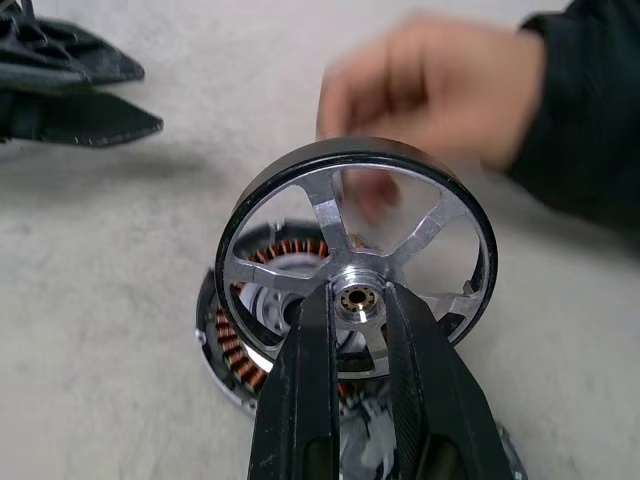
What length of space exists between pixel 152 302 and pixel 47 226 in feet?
0.221

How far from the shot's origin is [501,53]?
0.150m

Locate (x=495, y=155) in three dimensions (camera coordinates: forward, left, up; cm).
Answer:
(16.6, -7.6, 3.5)

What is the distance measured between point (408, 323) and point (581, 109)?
12.7 centimetres

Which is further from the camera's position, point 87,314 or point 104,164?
point 104,164

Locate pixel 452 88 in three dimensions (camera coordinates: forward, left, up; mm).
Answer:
(156, -55, 60)

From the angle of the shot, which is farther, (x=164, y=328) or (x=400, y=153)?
(x=164, y=328)

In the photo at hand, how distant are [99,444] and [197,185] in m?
0.129

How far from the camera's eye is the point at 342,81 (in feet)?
0.545

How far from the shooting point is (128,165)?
0.711 feet

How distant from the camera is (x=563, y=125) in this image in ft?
0.504

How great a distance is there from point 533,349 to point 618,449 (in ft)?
0.162

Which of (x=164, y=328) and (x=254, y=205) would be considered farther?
(x=164, y=328)

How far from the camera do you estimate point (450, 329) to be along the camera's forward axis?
118 mm

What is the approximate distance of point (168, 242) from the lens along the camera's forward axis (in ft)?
0.636

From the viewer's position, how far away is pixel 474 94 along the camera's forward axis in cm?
15.5

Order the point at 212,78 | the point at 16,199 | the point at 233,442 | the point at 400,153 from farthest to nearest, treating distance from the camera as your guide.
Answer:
the point at 212,78, the point at 16,199, the point at 233,442, the point at 400,153

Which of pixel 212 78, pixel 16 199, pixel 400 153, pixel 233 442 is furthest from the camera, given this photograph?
pixel 212 78

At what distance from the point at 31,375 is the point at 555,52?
23.8cm

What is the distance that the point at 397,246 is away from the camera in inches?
4.14

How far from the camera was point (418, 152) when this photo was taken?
97mm

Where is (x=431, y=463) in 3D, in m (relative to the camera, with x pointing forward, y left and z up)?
(0.061, -0.018, -0.035)

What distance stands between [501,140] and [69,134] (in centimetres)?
18.7
